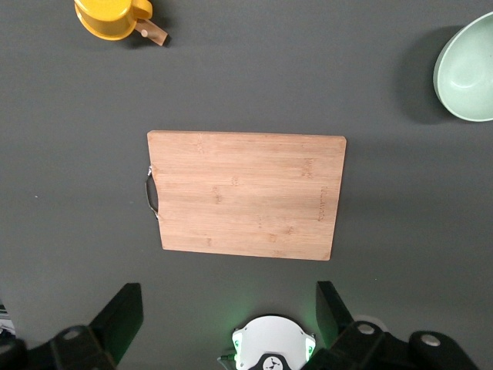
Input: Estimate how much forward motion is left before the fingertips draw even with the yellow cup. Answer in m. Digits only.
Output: 0.218
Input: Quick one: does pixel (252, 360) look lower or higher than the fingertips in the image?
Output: lower
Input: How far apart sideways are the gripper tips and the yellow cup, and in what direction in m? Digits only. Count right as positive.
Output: -0.158
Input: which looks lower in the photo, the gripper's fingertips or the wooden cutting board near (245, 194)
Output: the gripper's fingertips
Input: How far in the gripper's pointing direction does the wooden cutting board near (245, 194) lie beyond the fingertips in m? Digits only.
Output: 0.370
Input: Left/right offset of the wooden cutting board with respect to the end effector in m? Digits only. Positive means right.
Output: 0.004
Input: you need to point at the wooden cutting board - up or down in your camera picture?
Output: up
